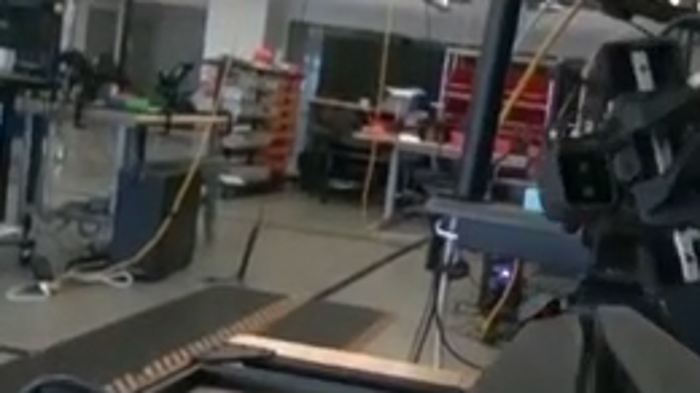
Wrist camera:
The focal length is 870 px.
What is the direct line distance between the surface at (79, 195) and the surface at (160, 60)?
3.7 feet
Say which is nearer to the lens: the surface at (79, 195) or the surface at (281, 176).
the surface at (79, 195)
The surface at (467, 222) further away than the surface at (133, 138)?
no
